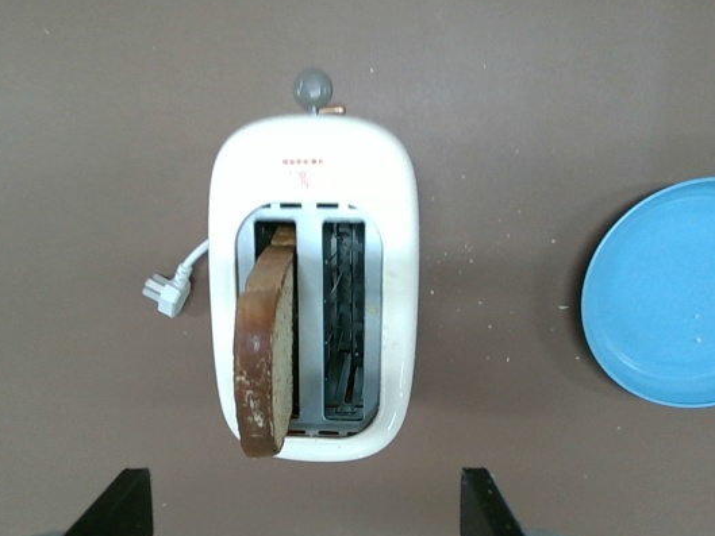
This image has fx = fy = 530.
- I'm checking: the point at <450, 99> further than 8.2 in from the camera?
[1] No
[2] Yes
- 2
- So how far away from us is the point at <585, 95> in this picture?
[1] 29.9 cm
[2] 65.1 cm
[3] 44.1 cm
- 3
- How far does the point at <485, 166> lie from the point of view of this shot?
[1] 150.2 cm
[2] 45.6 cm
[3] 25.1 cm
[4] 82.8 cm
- 2
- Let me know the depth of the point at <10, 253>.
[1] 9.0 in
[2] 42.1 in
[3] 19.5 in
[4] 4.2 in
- 3
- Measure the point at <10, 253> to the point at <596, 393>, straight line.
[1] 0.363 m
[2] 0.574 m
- 2
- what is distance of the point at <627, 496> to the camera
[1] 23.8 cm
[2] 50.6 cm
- 2
